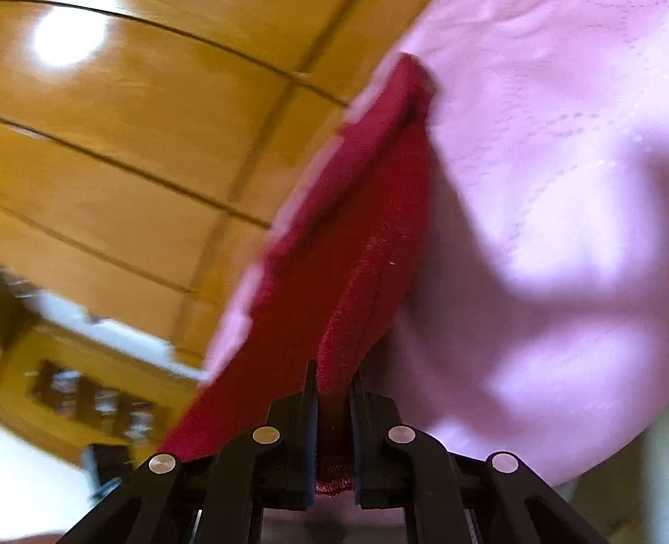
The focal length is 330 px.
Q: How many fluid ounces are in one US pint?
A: There are 16 US fluid ounces in one US pint.
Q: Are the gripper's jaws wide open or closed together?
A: Nearly closed
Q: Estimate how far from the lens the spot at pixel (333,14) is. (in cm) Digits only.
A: 53.3
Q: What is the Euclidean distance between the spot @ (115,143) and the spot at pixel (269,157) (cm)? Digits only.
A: 41.9
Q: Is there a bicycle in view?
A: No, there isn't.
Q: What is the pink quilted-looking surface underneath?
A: It is under a piece of red cloth.
